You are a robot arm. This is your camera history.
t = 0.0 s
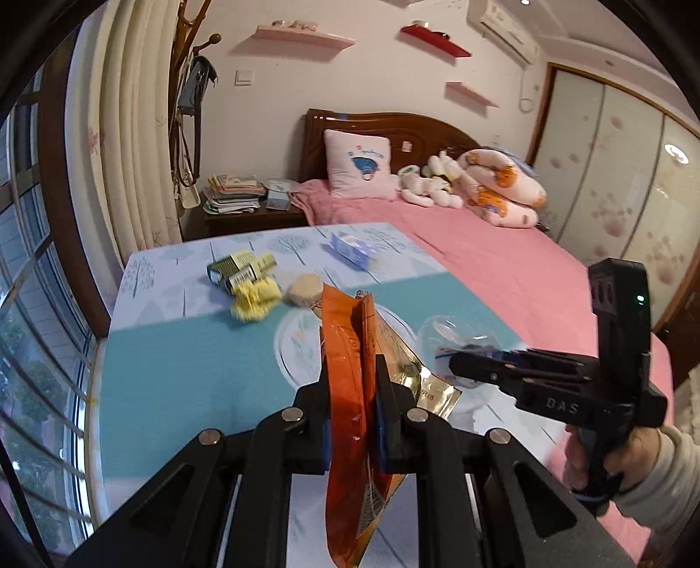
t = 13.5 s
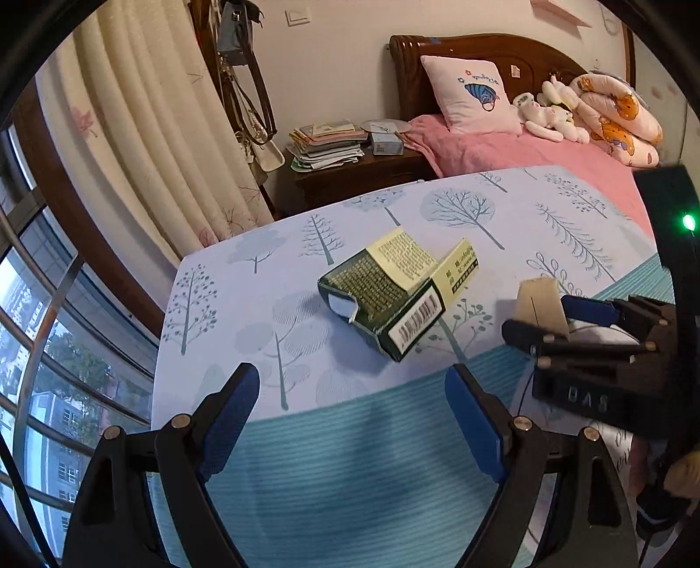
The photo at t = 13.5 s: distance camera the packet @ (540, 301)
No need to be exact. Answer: 0.15 metres
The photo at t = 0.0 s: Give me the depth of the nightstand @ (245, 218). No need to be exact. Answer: 1.03 metres
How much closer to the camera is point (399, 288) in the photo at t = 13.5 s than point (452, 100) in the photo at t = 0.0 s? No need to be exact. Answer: 1.26 metres
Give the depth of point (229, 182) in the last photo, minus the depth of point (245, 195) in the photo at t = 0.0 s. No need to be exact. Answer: -0.52 metres
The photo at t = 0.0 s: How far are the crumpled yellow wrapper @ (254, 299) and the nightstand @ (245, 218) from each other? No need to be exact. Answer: 0.82 metres
